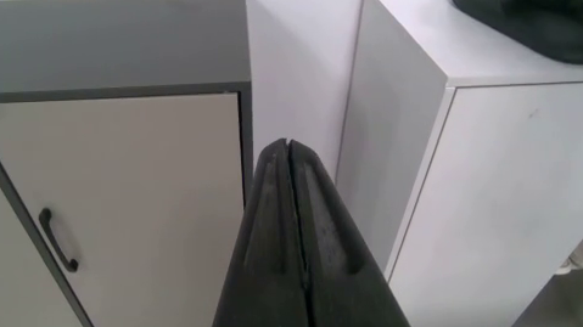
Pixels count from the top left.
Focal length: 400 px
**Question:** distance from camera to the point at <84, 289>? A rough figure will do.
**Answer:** About 19 inches.

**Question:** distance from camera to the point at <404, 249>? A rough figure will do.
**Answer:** About 19 inches.

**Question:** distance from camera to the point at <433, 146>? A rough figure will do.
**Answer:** About 15 inches.

